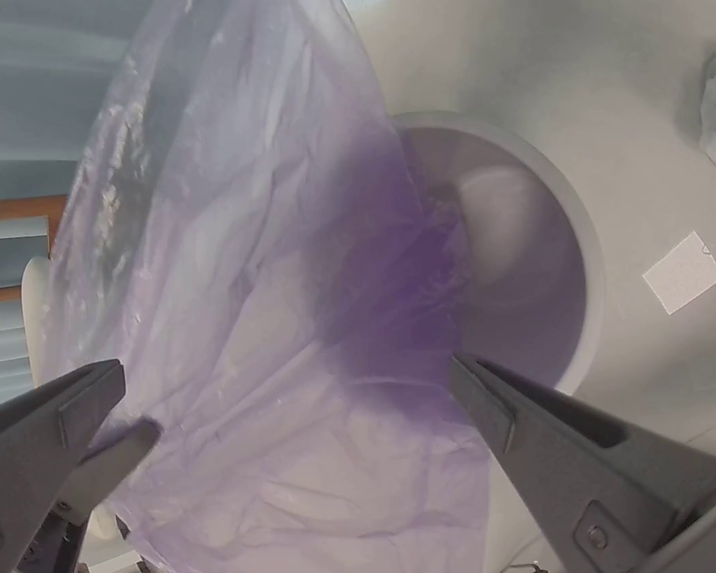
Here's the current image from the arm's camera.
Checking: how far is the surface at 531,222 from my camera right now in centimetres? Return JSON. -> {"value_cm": 37.9}
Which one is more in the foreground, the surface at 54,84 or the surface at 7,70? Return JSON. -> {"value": "surface at 7,70"}
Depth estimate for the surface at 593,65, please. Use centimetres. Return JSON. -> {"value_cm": 29.1}
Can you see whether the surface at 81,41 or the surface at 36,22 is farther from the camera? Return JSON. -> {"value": "surface at 81,41"}
